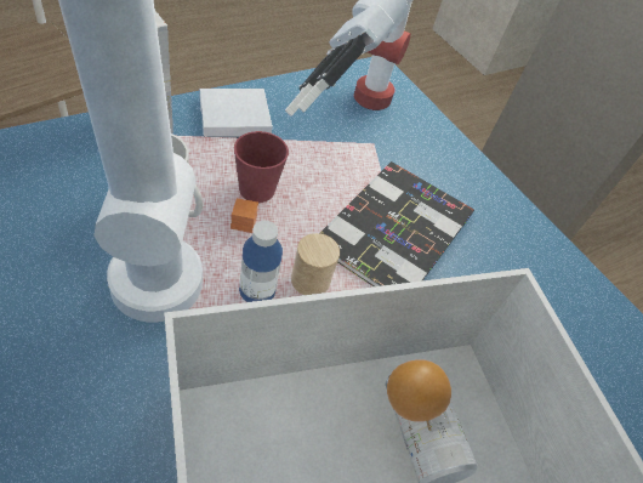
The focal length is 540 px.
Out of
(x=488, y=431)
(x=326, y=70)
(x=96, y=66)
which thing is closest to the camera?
(x=96, y=66)

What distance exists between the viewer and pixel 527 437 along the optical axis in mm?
647

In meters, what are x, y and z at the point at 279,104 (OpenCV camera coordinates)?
(-0.079, -0.256, 1.005)

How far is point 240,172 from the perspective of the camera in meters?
0.794

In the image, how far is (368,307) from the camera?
1.930 feet

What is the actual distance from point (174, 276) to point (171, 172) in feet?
0.555

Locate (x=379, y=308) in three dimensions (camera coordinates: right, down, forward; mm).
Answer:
(63, 73, 597)

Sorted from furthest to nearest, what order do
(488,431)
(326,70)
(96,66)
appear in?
1. (488,431)
2. (326,70)
3. (96,66)

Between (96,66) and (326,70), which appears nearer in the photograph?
(96,66)

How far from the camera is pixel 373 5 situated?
0.615 m

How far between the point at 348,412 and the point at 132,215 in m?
0.341

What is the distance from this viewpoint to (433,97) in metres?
2.708

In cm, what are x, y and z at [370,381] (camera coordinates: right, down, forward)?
(6.1, 17.5, 68.6)

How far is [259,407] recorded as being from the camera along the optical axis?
2.104 feet

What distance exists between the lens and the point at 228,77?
2.547 metres

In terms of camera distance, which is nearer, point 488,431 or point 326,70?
point 326,70

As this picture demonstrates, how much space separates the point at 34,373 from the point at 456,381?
514mm

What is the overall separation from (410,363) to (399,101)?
0.643 metres

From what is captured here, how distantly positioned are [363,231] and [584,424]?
1.271 ft

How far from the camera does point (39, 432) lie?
58.5cm

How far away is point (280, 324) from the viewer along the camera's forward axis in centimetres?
57.0

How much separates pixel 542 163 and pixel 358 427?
1.581m
